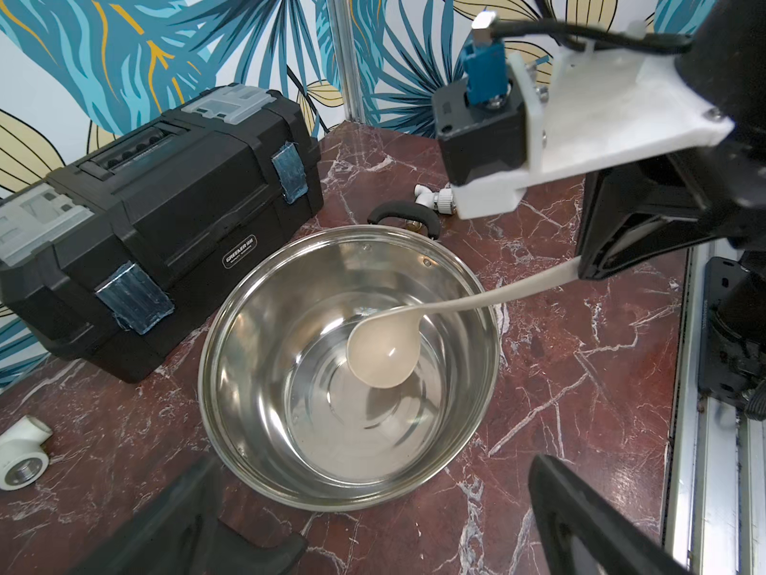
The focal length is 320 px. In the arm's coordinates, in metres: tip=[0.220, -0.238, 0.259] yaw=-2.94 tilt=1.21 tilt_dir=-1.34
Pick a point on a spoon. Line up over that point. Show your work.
Spoon: at (382, 346)
Where the gripper would land: (402, 554)
Gap right in the image ≈ -0.009 m
Gap up in the image ≈ 0.161 m
Image right, in the arm's axes = (cos(yaw), sin(yaw)) = (cos(-2.94), sin(-2.94)) = (-0.980, -0.200)
Image up, in the arm's axes = (-sin(yaw), cos(yaw)) = (0.200, -0.980)
Move = gap right × image right + gap up × image up = -0.009 × (-0.980, -0.200) + 0.161 × (0.200, -0.980) = (0.041, -0.156) m
New position = tip + move = (0.220, -0.238) + (0.041, -0.156) = (0.261, -0.394) m
Length of the move = √(0.041² + (-0.156)²) = 0.161 m
Already lined up (within 0.02 m)? 0.161 ≥ 0.02, so no
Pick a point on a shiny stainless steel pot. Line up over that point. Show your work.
Shiny stainless steel pot: at (332, 444)
Where the gripper would land: (402, 554)
Gap right in the image ≈ -0.069 m
Gap up in the image ≈ 0.088 m
Image right, in the arm's axes = (cos(yaw), sin(yaw)) = (cos(-2.94), sin(-2.94)) = (-0.980, -0.200)
Image up, in the arm's axes = (-sin(yaw), cos(yaw)) = (0.200, -0.980)
Move = gap right × image right + gap up × image up = -0.069 × (-0.980, -0.200) + 0.088 × (0.200, -0.980) = (0.085, -0.072) m
New position = tip + move = (0.220, -0.238) + (0.085, -0.072) = (0.305, -0.310) m
Length of the move = √(0.085² + (-0.072)²) = 0.111 m
Already lined up (within 0.02 m)? 0.111 ≥ 0.02, so no
